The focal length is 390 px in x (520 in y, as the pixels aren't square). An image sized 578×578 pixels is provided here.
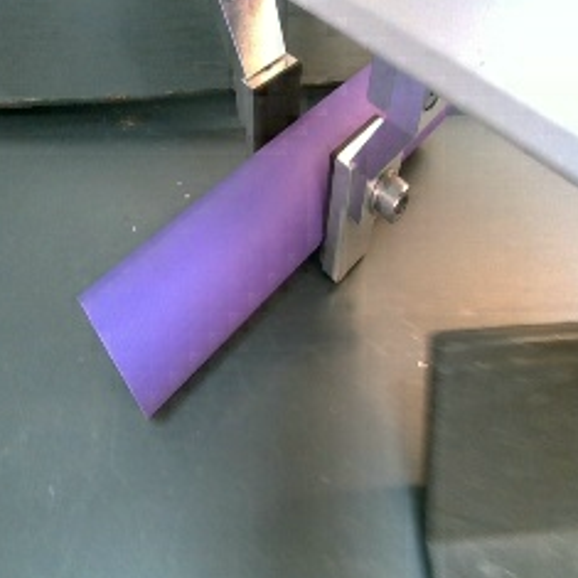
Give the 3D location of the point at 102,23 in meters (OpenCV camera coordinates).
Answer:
(-0.086, -0.092, 0.174)

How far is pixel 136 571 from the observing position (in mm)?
100

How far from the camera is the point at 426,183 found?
0.169m

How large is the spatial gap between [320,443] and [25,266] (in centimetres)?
12.2

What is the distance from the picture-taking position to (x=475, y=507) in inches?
3.84

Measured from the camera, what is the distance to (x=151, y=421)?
118 mm

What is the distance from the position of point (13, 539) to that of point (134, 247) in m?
0.081

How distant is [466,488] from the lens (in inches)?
3.79

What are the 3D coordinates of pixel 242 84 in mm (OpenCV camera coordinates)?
(-18, -58, 147)

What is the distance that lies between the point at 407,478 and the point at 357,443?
0.016 m

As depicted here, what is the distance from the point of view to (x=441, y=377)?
0.090 meters

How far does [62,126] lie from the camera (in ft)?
0.603

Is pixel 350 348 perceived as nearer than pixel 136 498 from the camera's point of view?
No

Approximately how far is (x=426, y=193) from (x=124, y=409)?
13.5cm

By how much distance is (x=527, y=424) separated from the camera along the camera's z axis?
0.310 feet

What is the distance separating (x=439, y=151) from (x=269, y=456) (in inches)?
5.16

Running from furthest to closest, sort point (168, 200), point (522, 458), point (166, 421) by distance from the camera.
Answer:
1. point (168, 200)
2. point (166, 421)
3. point (522, 458)

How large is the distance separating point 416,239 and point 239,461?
3.69 inches

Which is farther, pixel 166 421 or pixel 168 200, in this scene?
pixel 168 200

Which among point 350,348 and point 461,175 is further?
point 461,175

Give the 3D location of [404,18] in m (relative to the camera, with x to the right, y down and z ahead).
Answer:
(0.020, -0.035, 0.066)

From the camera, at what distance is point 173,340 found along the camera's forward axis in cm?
11.4

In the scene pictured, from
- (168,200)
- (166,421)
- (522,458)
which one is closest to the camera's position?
(522,458)
